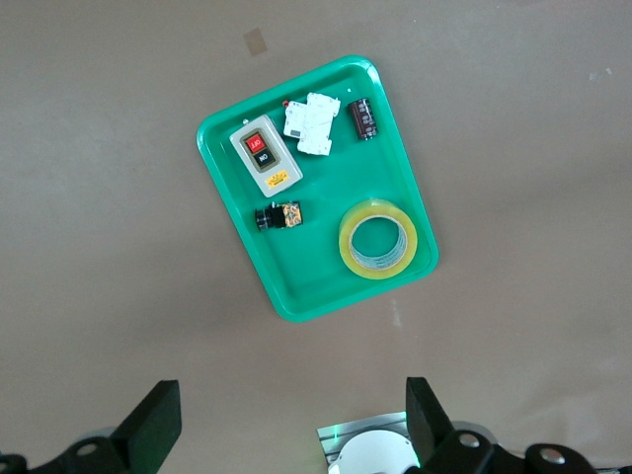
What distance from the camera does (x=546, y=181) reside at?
56.3 centimetres

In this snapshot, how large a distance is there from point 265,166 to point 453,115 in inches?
10.82

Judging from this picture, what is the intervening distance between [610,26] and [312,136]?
0.422 metres

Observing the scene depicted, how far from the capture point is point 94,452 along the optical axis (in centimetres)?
10.2

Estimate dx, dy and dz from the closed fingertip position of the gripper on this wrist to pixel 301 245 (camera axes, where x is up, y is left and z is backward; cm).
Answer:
(5.6, 1.6, -42.6)

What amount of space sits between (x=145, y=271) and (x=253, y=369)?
0.793 feet

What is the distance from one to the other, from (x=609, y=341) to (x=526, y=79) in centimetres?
45.4

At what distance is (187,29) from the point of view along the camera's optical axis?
507mm

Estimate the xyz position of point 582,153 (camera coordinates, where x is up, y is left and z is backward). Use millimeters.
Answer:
(128, -383, -552)

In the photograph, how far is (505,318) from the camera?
626 mm

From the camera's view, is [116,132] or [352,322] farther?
[352,322]

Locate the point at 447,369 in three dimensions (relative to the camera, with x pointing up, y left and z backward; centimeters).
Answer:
(-22.0, -22.1, -65.3)

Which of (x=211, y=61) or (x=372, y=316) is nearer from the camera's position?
(x=211, y=61)

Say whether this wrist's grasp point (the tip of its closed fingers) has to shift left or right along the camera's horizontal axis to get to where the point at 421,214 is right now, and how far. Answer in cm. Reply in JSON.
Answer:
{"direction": "right", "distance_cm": 15.9}

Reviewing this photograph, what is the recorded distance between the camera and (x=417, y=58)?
1.697 feet

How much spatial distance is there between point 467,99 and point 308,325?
16.40 inches

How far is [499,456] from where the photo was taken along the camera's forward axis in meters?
0.101

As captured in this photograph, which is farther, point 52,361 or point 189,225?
point 52,361

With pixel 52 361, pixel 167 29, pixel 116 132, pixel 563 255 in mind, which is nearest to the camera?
pixel 167 29

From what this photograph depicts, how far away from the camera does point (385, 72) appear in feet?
1.714

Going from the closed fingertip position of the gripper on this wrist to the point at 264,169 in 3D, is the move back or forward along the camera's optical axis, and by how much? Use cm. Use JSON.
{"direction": "forward", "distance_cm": 34.9}

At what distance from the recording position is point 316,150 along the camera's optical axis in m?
0.525

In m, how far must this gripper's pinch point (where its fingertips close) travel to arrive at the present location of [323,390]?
0.538

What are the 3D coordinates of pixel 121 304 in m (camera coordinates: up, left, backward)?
(-0.103, 0.321, -0.619)

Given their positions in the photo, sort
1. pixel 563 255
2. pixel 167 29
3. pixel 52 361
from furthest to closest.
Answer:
pixel 52 361, pixel 563 255, pixel 167 29

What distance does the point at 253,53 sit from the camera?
51.5 centimetres

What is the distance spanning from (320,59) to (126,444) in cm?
51.2
